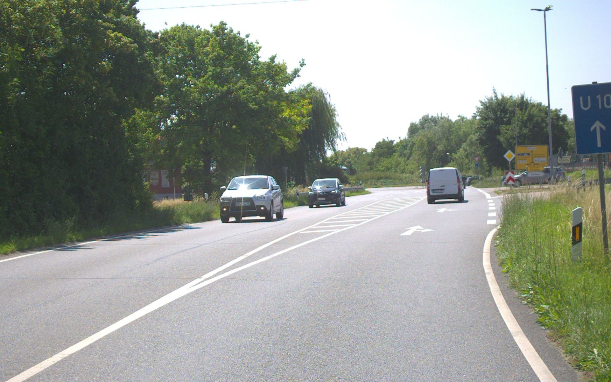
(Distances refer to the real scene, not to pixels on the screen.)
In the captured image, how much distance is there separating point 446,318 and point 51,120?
63.9 ft

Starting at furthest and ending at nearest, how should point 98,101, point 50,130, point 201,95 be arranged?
1. point 201,95
2. point 98,101
3. point 50,130

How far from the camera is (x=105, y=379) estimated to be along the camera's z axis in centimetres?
791

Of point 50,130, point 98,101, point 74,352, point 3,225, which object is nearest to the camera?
point 74,352

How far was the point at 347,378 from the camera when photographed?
7977mm

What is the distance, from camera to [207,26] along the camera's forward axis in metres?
70.7

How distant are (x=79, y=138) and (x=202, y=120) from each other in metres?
38.8

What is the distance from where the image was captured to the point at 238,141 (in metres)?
72.3

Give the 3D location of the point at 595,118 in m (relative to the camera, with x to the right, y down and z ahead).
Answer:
(3.71, -0.87, 13.87)

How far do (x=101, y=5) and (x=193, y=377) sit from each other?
22.3 meters

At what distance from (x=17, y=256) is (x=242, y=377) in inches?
479

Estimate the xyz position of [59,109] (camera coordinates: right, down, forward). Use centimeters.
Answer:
(-650, -205, 2906)

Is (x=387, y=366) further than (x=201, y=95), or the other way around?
(x=201, y=95)

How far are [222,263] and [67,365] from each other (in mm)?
9236

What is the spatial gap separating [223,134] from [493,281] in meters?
53.1

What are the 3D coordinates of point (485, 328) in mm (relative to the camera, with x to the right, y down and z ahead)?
(1767, 1359, 10567)

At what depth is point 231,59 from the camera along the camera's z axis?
2712 inches

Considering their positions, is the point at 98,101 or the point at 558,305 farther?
the point at 98,101

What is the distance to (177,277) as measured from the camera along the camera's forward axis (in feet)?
50.3

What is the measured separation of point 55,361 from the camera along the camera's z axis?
8.70 meters

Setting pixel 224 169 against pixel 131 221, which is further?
pixel 224 169

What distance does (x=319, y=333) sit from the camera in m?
10.1

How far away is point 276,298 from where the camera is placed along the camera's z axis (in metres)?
12.8
